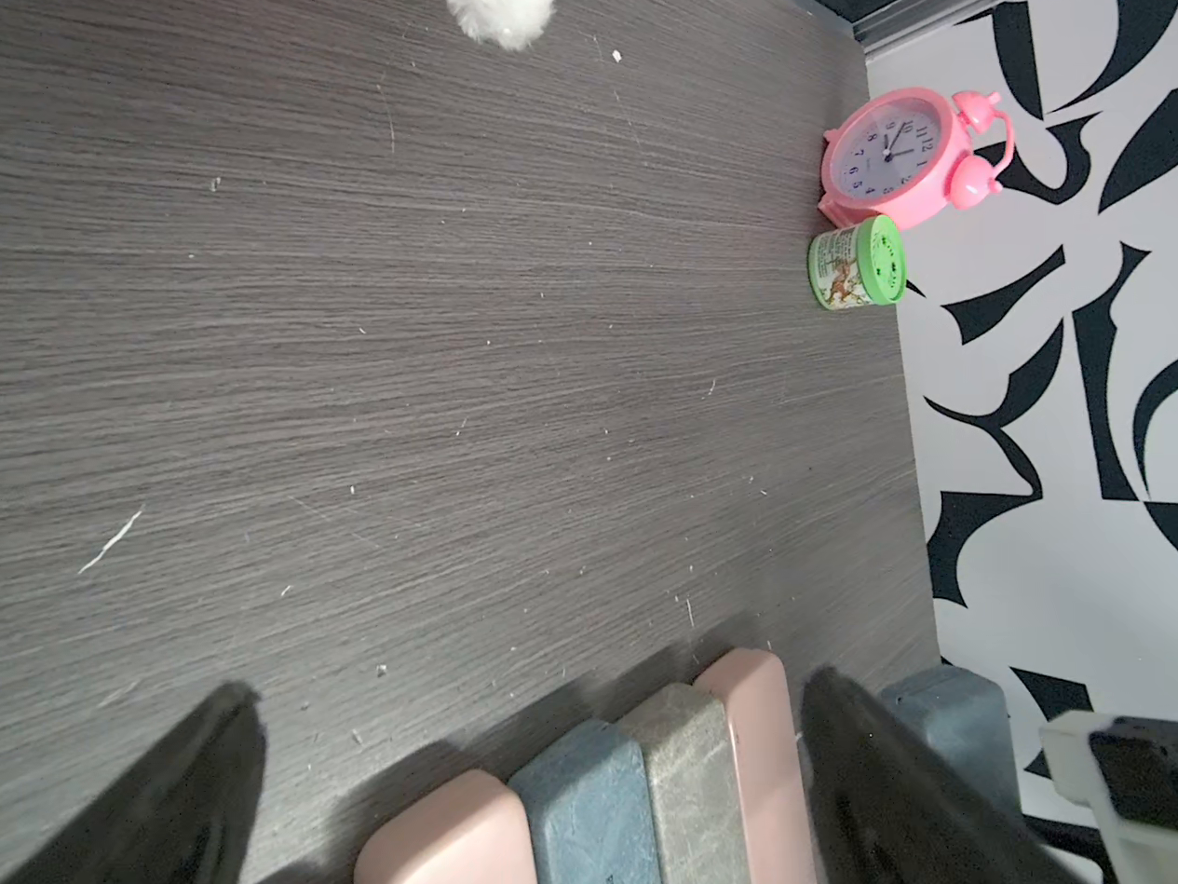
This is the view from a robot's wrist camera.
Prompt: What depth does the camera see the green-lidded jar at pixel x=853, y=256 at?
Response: 504mm.

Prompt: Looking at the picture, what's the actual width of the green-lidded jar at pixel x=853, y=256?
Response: 78mm.

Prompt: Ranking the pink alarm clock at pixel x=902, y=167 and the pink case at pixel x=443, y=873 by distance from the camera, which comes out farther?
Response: The pink alarm clock.

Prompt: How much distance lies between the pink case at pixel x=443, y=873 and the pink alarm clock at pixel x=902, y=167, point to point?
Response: 545mm.

